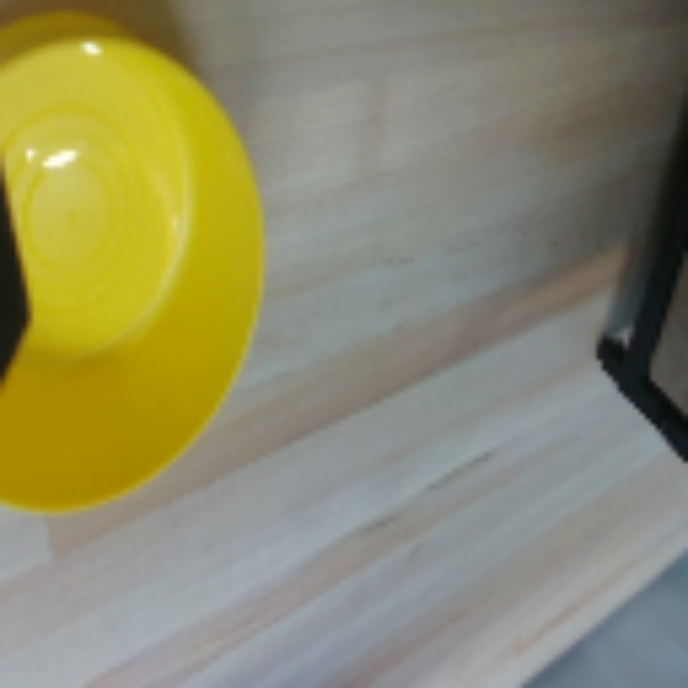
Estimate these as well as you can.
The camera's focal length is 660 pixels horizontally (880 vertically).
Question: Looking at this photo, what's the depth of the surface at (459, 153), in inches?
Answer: 13.3 inches

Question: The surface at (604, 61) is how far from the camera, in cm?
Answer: 37.2 centimeters

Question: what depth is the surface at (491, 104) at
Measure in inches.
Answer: 13.2 inches

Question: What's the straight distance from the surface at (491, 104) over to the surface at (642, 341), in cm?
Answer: 20.7 centimeters

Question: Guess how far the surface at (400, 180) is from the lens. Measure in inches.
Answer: 12.7 inches

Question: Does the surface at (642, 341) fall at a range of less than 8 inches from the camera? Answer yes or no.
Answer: No

